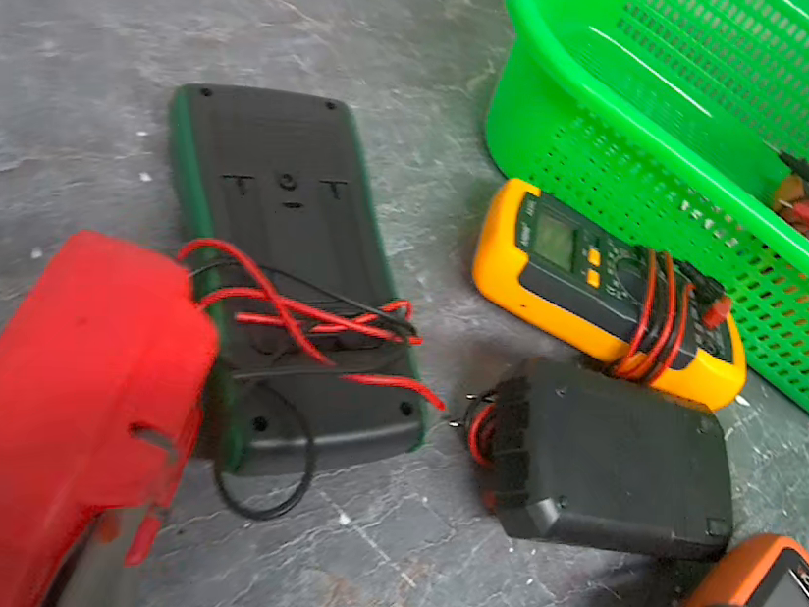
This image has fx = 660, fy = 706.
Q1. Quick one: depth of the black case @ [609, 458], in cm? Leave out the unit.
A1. 26.2

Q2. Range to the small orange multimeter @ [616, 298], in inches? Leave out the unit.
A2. 12.3

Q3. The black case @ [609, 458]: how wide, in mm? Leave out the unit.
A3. 64

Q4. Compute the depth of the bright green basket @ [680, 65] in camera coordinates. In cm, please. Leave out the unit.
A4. 49.9

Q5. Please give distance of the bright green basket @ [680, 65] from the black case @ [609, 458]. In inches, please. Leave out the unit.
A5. 13.7

